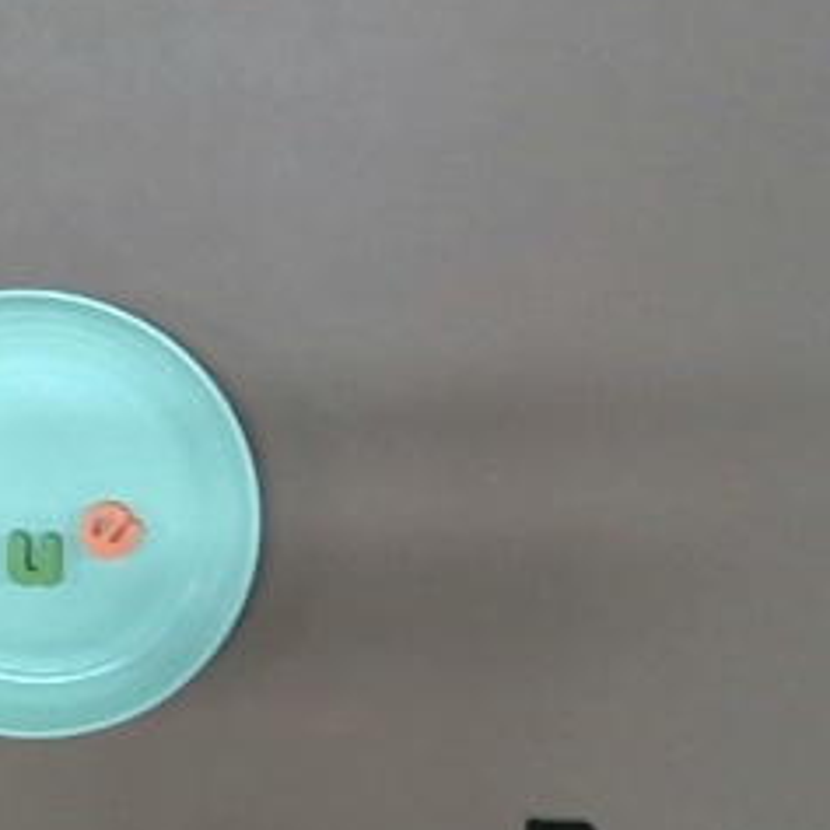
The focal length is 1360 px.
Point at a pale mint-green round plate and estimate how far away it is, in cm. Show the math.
Position in the image: (33, 520)
Endpoints: (29, 292), (29, 737)
Apparent size = 737 - 292 = 445 px
Real size ≈ 19.7 cm
Distance = focal length * real size / apparent size = 1360 * 19.7 / 445 = 60.2 cm
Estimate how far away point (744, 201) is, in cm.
58.9
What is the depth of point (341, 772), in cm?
62.4
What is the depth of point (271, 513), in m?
0.610
